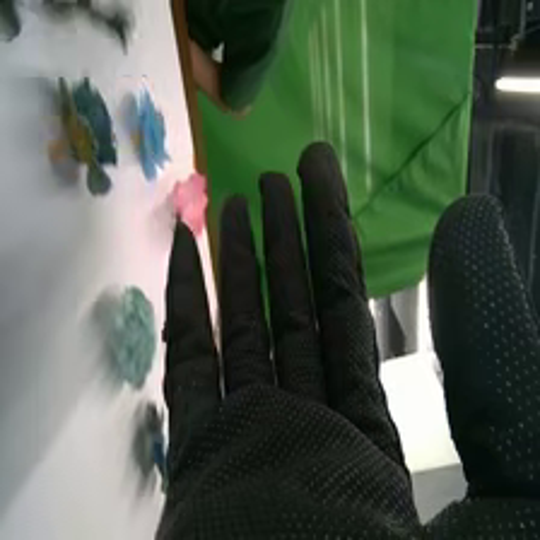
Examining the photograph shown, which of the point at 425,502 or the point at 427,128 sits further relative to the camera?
the point at 425,502

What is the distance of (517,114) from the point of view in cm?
197.5

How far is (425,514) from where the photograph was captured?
245.8 centimetres

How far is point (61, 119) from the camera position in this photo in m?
0.177

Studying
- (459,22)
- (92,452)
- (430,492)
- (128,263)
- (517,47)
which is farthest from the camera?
(430,492)

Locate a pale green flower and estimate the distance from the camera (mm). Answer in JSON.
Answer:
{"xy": [128, 338], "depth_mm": 194}

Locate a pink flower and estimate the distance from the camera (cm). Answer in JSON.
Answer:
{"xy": [189, 203], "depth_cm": 31.5}

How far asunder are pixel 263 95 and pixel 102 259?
1155 millimetres

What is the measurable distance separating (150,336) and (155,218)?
10.5 centimetres

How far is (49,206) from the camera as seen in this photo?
164mm

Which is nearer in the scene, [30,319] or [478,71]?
[30,319]

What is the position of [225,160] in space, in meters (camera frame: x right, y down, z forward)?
(-0.228, -0.294, 1.318)

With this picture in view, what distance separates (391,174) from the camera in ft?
4.214

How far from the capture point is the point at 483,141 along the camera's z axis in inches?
84.14

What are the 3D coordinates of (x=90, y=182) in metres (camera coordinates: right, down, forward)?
(-0.126, -0.034, 0.187)

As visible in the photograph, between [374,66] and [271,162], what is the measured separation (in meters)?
0.526

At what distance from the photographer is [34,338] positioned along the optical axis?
14.8 cm

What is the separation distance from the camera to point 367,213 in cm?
132.3

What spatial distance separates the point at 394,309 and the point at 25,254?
3.653m
